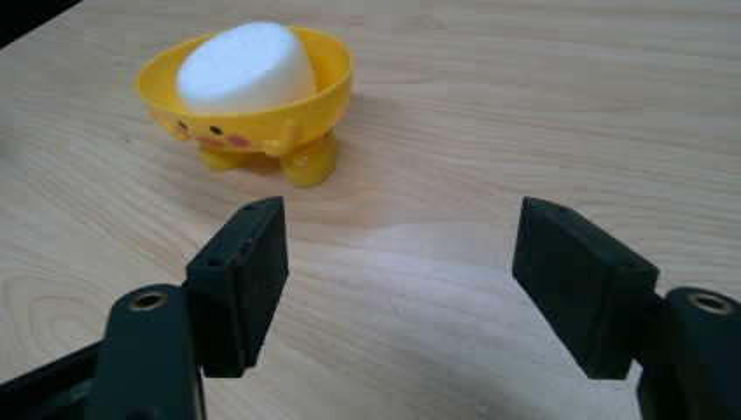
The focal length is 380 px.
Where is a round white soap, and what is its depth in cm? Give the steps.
Position in the image: (245, 74)
Endpoints: (176, 86), (305, 54)
Size in pixels = sqrt((305 - 176)^2 + (86 - 54)^2) = 133 px
True size ≈ 6.3 cm
Depth = focal length * true size / size in pixels = 380 * 6.3 / 133 = 18.0 cm
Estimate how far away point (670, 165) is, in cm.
17.1
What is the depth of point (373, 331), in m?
0.152
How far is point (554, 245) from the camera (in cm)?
8.3
